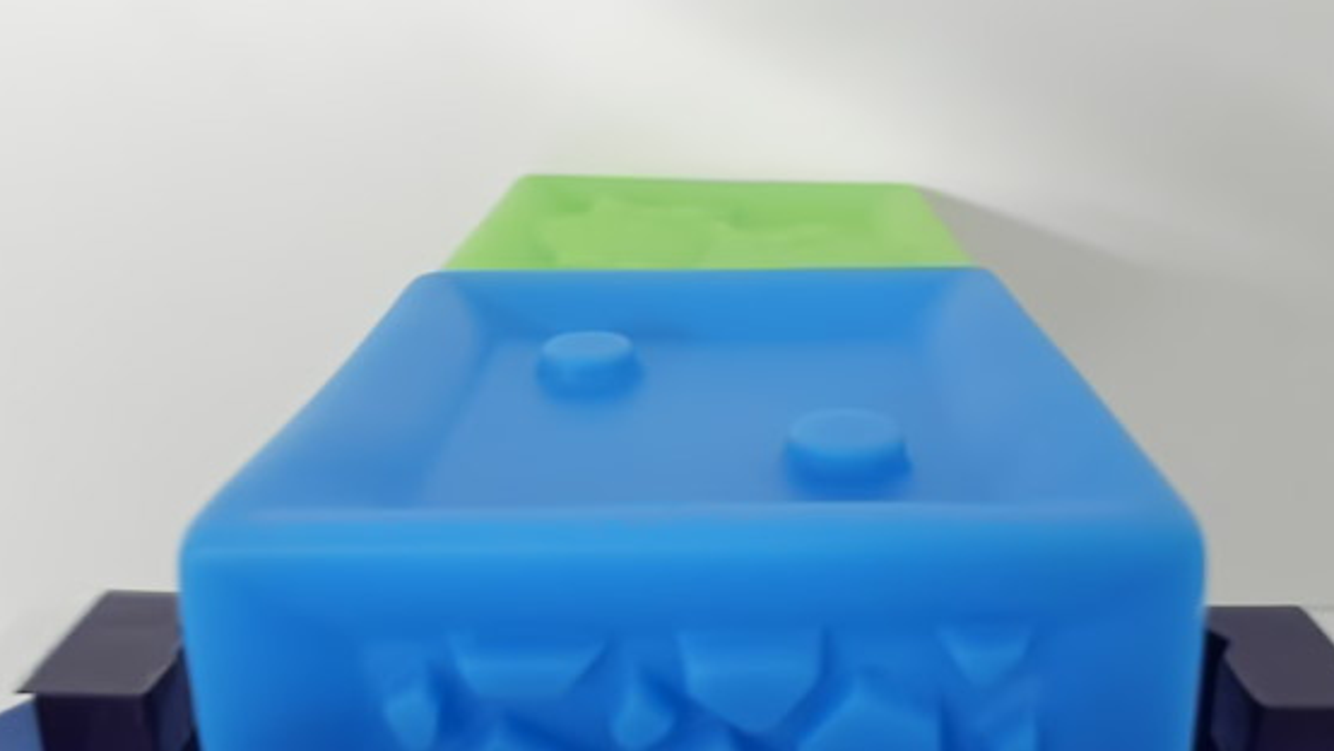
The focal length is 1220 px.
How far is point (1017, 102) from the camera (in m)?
0.16
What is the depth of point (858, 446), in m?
0.07
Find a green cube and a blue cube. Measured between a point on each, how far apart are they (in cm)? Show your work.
Green cube: pixel (552, 222), depth ≈ 13.5 cm
Blue cube: pixel (762, 574), depth ≈ 6.6 cm
Gap across the image ≈ 3.2 cm
Depth gap = 13.5 - 6.6 = 6.9 cm
Straight-line distance = √(gap across the image² + depth gap²) = √(3.2² + 6.9²) = 7.6 cm
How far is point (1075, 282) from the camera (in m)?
0.16
